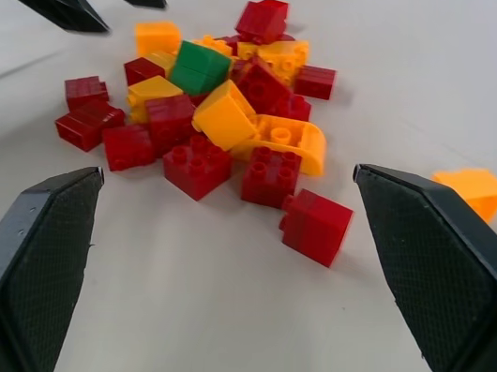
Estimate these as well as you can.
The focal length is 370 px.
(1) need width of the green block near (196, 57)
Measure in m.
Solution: It's about 0.019m across.
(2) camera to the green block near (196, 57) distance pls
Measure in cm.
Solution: Estimated at 28.8cm.
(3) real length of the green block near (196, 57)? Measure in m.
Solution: It measures roughly 0.041m.
